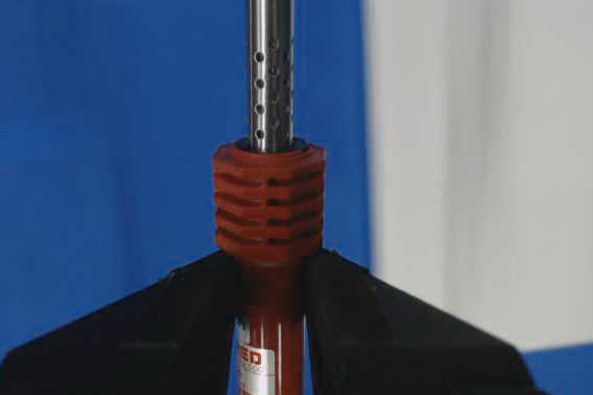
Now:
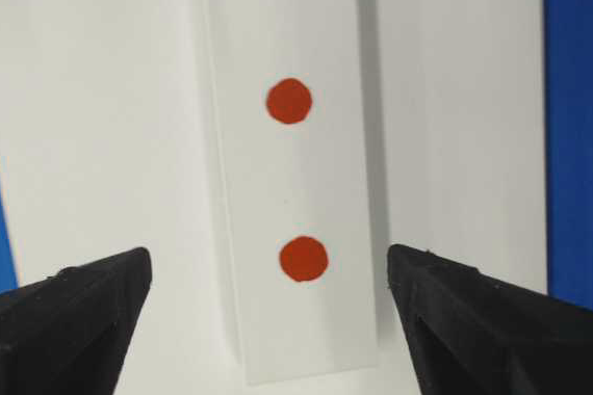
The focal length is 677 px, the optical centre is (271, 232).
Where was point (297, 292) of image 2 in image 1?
out of view
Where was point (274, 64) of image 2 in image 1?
out of view
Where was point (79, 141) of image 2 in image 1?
out of view
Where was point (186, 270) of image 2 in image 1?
out of view
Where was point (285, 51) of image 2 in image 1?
out of view
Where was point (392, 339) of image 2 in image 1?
out of view
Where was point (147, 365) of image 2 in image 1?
out of view
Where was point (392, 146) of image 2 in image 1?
out of view
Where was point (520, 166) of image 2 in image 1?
out of view
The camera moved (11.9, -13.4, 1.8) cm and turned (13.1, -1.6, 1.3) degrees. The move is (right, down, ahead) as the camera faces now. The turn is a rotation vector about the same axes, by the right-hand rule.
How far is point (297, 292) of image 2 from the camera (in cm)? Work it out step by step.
Match in image 1: out of view, so can't triangulate
Estimated depth ≈ 26.9 cm
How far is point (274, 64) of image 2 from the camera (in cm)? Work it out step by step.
Match in image 1: out of view, so can't triangulate
Estimated depth ≈ 24.9 cm
